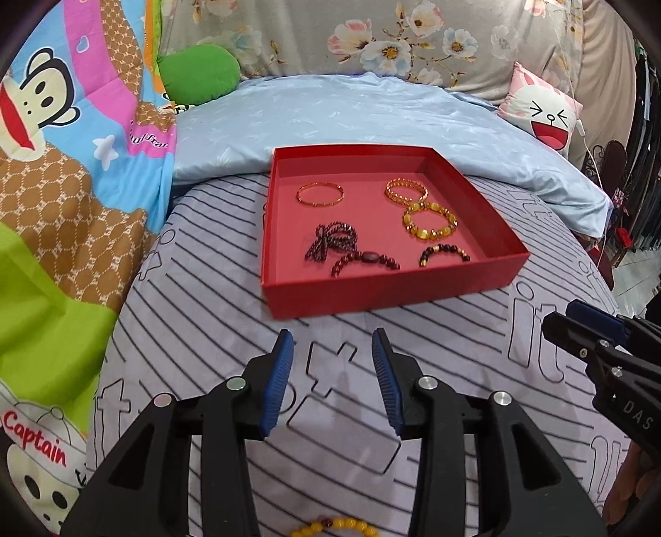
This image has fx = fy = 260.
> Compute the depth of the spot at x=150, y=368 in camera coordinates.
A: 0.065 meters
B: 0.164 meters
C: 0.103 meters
B
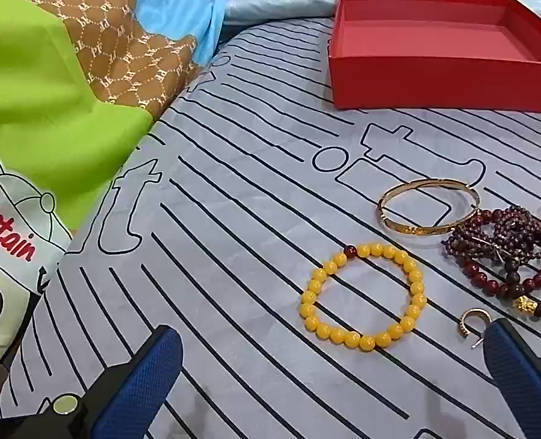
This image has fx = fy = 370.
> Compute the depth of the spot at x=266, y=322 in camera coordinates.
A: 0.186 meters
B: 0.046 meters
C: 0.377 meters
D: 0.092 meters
A
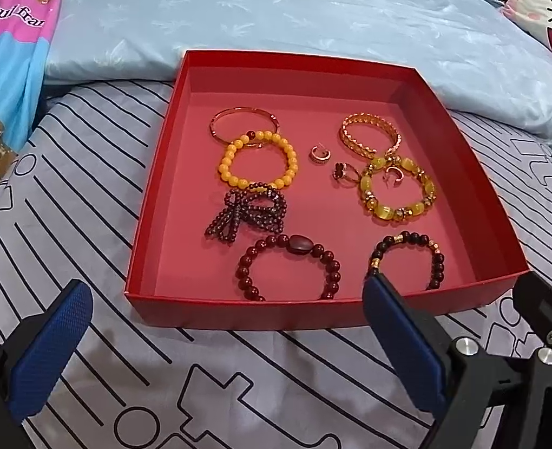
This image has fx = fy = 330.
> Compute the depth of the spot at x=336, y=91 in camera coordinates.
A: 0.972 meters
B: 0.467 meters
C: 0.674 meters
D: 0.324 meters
D
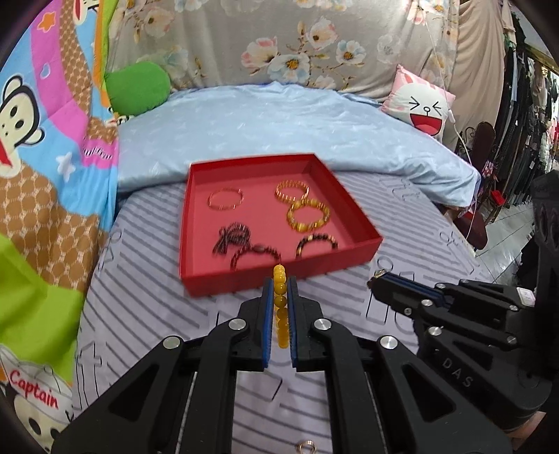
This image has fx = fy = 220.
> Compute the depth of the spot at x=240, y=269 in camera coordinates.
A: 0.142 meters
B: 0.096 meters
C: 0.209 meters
C
